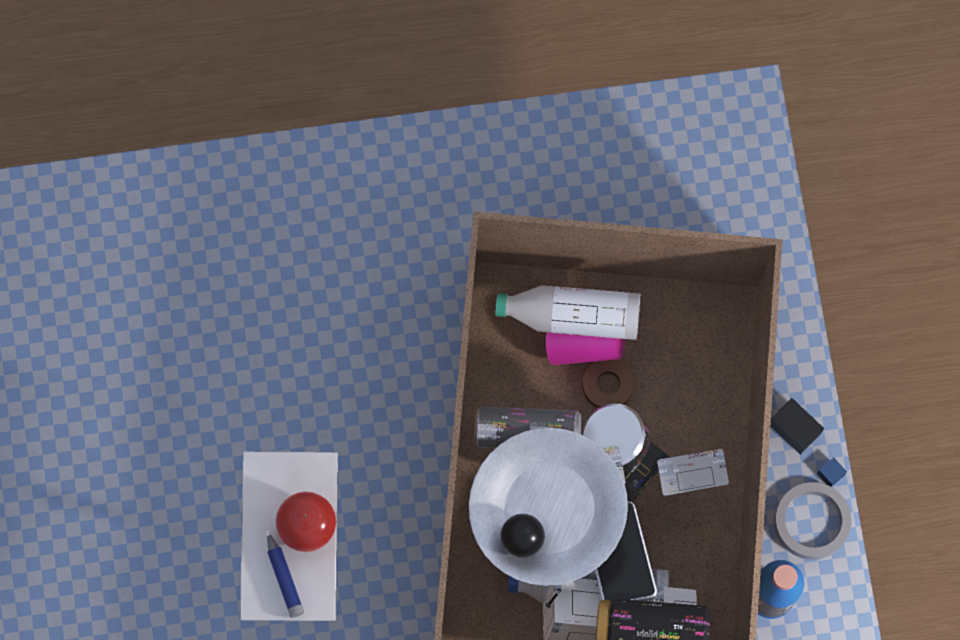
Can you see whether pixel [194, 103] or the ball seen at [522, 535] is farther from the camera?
pixel [194, 103]
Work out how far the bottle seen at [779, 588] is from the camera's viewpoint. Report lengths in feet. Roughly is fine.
13 feet
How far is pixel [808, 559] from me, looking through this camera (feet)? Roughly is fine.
14 feet
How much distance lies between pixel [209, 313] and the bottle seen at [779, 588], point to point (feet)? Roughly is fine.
3 feet
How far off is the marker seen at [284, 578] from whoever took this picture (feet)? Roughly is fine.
13 feet
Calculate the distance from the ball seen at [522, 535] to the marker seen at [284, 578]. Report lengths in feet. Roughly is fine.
1 foot
